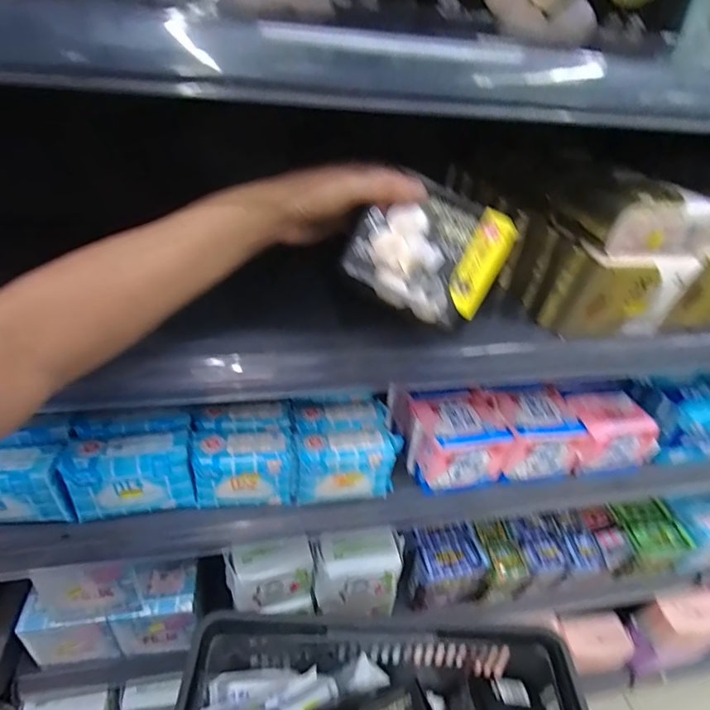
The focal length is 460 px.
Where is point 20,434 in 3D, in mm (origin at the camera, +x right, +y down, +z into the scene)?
(-367, 88, 506)

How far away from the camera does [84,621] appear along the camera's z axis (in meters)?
0.629

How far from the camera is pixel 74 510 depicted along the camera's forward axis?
506 millimetres

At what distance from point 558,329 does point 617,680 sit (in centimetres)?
99.2

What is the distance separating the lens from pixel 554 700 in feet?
1.878

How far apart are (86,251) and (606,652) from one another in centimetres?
123.4

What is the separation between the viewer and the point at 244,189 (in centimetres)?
33.9

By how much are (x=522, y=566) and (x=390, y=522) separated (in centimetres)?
32.9

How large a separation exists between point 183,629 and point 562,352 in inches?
25.63

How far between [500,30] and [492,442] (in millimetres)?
412

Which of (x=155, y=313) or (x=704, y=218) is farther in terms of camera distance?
(x=704, y=218)

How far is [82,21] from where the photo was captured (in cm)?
25.4

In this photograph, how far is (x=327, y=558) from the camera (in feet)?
2.175

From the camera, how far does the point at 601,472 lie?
62.2 centimetres

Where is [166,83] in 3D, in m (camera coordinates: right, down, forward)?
(-0.110, -0.159, 0.269)

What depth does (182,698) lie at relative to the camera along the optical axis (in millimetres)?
524

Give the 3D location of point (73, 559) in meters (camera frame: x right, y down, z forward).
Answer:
(-0.312, 0.227, 0.512)

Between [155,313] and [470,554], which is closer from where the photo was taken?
[155,313]

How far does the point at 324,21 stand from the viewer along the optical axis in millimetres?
278

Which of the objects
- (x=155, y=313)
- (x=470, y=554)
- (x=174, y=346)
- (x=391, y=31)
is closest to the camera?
(x=391, y=31)

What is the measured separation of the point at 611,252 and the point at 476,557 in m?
0.544

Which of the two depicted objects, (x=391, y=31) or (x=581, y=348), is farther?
(x=581, y=348)

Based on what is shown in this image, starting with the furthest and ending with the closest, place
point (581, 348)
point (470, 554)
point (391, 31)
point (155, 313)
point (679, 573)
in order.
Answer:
point (679, 573)
point (470, 554)
point (581, 348)
point (155, 313)
point (391, 31)
